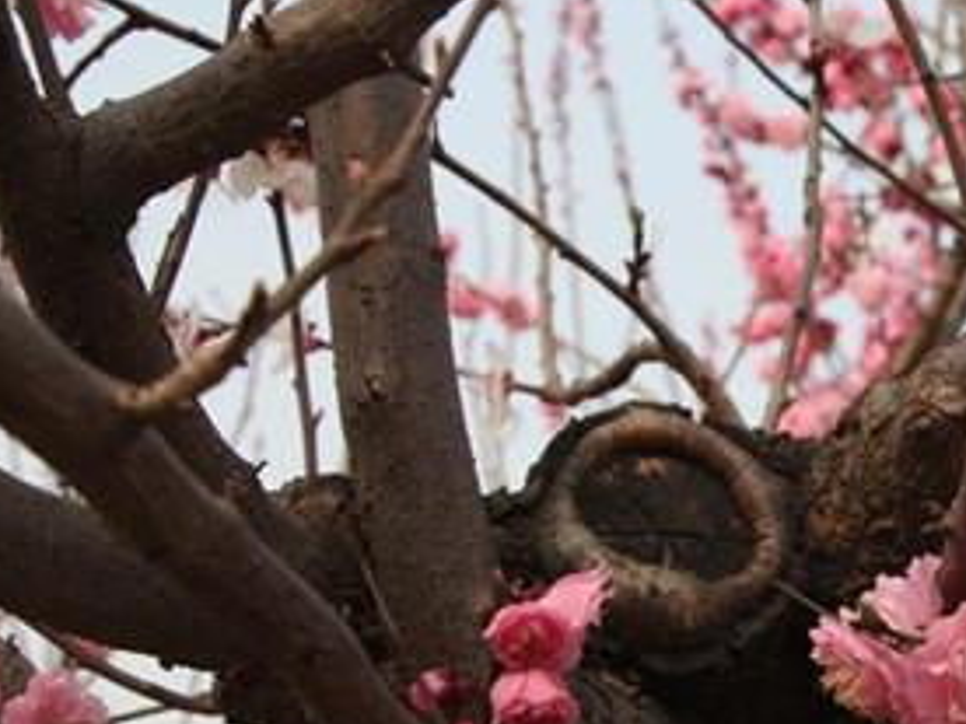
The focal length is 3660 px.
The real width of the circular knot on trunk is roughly 47 millimetres.
